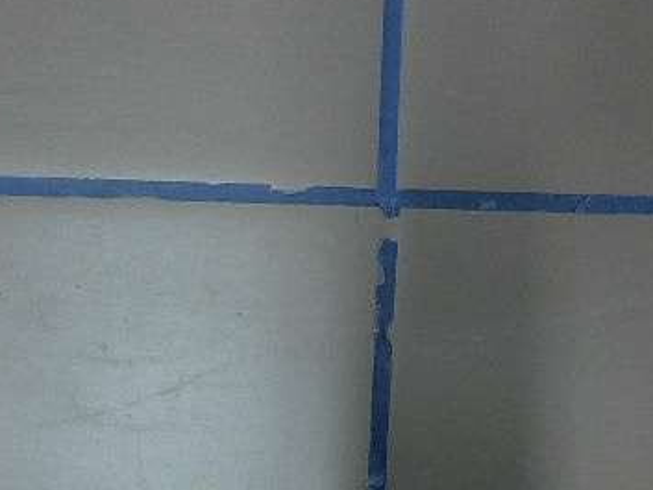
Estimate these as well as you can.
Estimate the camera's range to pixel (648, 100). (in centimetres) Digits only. 46.3
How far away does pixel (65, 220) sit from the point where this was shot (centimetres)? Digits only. 46.2
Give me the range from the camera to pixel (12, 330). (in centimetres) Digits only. 46.4
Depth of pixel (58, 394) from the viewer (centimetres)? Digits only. 46.6
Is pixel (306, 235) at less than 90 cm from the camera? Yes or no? yes
